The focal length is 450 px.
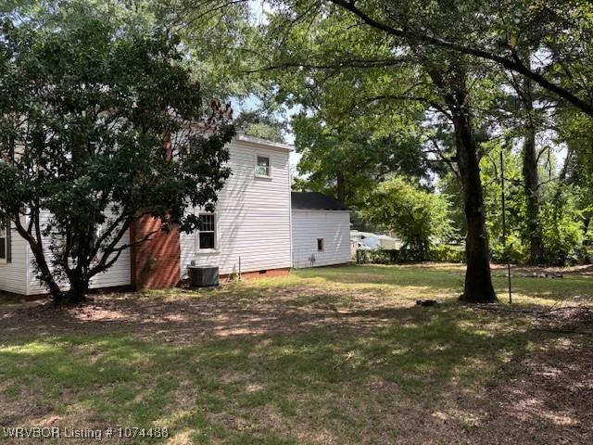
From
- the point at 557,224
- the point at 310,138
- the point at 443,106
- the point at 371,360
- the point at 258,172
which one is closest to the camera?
the point at 371,360

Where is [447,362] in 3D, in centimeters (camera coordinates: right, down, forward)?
(181, 168, 545)

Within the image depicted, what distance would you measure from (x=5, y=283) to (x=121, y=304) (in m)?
4.03

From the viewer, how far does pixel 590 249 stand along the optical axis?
21375 millimetres

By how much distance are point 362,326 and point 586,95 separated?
532cm

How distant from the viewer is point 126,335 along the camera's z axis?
7.21 m

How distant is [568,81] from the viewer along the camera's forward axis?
7.37 metres

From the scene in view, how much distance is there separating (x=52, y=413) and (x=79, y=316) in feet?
17.3

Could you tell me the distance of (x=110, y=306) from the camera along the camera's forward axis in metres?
10.2

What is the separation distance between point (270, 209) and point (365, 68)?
9839 mm

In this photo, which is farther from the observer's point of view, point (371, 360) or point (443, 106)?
point (443, 106)

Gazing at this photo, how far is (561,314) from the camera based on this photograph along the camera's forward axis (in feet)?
27.4

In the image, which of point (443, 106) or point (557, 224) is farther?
point (557, 224)

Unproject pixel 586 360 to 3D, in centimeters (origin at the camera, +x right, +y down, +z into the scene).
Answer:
(352, 167, 551)

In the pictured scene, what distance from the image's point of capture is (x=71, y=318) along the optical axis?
8.73 m

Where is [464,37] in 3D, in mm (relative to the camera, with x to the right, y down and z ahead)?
(2119, -2330, 5730)

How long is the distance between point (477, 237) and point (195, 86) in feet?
22.6

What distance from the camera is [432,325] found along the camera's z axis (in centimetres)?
748

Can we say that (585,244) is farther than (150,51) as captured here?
Yes

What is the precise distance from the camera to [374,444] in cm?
342

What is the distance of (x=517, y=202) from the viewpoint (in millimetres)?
22453

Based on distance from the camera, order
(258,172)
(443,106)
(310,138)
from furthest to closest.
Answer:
1. (310,138)
2. (258,172)
3. (443,106)

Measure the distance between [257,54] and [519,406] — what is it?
8190 millimetres
